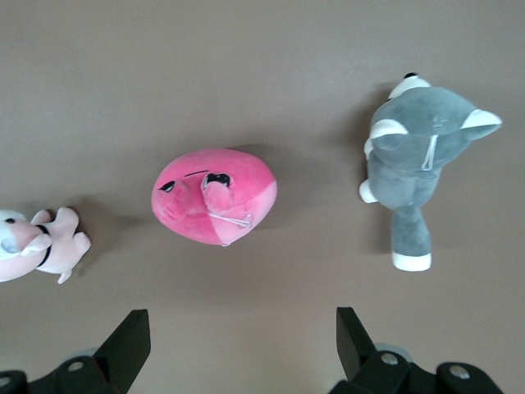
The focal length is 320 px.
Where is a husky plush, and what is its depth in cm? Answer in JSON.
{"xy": [414, 160], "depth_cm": 38.6}
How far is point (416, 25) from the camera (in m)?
0.47
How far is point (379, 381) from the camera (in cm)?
9.4
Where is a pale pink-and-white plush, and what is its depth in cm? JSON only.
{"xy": [37, 244], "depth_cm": 46.7}
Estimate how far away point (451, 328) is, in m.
0.60
